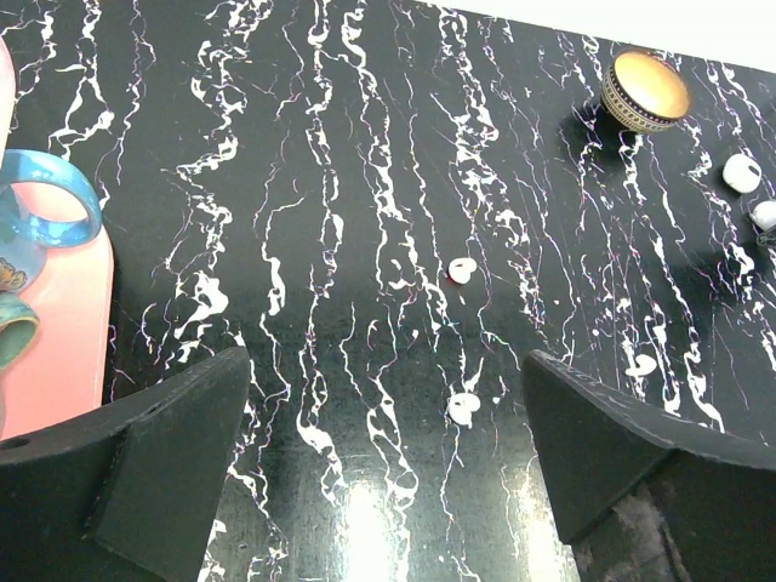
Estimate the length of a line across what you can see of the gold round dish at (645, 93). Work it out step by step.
True size ≈ 10.2 cm
Edges: (614, 63), (675, 124)
Apparent size = √((675 - 614)² + (124 - 63)²) = 86 px
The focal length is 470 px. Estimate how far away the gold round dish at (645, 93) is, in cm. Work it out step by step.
Distance = focal length · true size / apparent size = 470 · 10.2 / 86 = 55.7 cm
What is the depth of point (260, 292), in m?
0.391
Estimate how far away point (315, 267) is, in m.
0.414
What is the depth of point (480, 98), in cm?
55.6
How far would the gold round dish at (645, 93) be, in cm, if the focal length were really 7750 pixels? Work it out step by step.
Distance = focal length · true size / apparent size = 7750 · 10.2 / 86 = 919.2 cm
